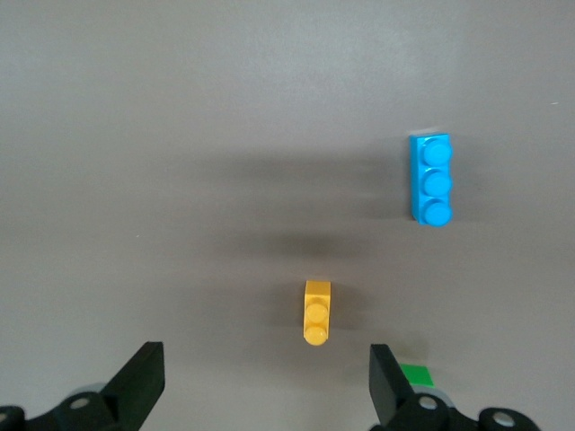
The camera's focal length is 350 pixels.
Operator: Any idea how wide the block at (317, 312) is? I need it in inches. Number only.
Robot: 1.2
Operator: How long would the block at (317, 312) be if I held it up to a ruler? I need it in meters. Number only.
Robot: 0.078
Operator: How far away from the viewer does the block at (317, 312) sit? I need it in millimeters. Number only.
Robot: 407
